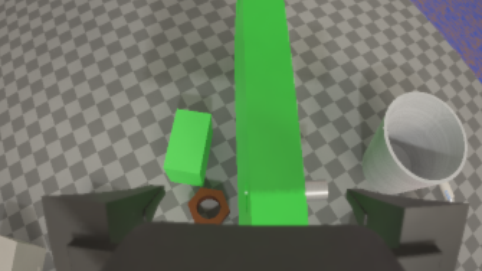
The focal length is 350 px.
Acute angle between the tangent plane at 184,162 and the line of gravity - 90°
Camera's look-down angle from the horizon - 67°
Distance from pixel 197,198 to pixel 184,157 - 0.039 m
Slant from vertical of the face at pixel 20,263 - 1°
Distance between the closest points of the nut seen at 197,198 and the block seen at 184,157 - 0.005 m
